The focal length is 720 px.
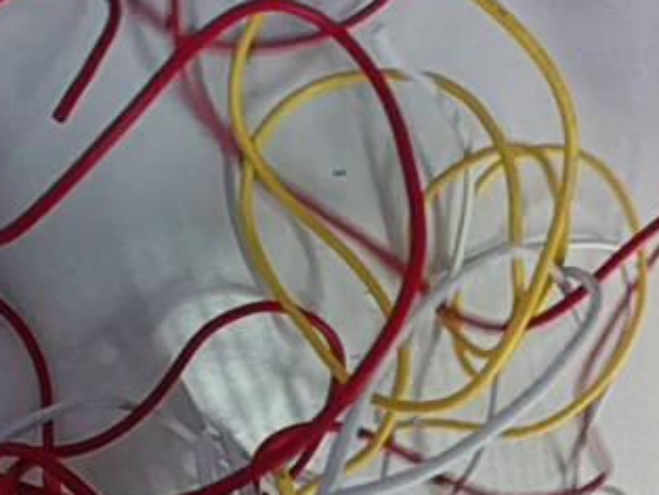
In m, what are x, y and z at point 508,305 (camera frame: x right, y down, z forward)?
(0.037, 0.012, 0.143)

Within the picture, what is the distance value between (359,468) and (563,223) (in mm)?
64

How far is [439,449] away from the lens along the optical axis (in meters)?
0.14

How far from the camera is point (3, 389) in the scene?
0.357ft

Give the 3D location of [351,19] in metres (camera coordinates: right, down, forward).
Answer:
(0.004, -0.042, 0.127)

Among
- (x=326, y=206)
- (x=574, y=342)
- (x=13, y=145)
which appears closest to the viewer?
(x=13, y=145)

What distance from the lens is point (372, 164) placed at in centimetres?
13.0

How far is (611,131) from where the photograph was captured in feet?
0.50

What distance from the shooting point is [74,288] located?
0.11 meters

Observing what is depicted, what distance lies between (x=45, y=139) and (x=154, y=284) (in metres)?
0.03

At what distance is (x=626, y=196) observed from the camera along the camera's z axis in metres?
0.15

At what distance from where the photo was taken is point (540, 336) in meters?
0.15

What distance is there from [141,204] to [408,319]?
5.3cm

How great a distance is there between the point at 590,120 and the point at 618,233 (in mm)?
26

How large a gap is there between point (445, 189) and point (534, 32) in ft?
0.13

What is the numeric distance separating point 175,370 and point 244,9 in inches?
2.51

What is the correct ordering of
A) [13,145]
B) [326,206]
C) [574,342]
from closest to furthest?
[13,145] → [326,206] → [574,342]

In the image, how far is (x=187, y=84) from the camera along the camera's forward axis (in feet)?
0.38

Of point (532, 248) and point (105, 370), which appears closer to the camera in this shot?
point (105, 370)

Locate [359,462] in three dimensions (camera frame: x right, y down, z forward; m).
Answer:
(0.006, 0.040, 0.130)

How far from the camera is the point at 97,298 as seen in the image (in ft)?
0.37

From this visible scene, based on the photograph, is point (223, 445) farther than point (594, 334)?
No

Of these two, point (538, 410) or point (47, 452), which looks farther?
point (538, 410)
